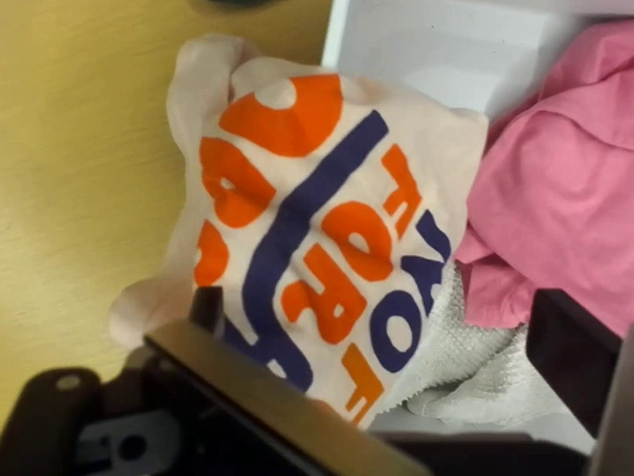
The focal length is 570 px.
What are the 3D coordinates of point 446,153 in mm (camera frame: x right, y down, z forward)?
(52, -34, 235)

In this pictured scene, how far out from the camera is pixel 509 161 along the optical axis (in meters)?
0.35

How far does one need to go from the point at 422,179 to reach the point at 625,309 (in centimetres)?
18.7

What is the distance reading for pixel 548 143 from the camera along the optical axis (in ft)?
1.13

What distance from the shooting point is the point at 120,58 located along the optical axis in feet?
1.15

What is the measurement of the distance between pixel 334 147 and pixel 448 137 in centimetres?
5.6

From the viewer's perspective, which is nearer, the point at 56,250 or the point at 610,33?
the point at 610,33

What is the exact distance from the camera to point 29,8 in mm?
336

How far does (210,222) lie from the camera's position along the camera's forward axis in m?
0.20

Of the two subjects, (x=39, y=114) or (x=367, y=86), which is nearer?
(x=367, y=86)

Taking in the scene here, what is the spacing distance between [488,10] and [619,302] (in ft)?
0.61

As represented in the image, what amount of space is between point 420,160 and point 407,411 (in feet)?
0.86

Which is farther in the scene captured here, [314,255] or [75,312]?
[75,312]

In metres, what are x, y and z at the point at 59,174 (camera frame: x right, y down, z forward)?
(-0.174, -0.043, 0.373)

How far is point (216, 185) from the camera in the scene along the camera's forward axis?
0.20 metres

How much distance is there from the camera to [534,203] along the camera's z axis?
13.75 inches

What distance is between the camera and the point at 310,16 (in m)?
0.35

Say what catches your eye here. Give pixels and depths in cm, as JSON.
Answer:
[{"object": "brighter pink cloth", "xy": [625, 161], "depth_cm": 34.6}, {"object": "white towel", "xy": [485, 379], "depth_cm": 39.4}]
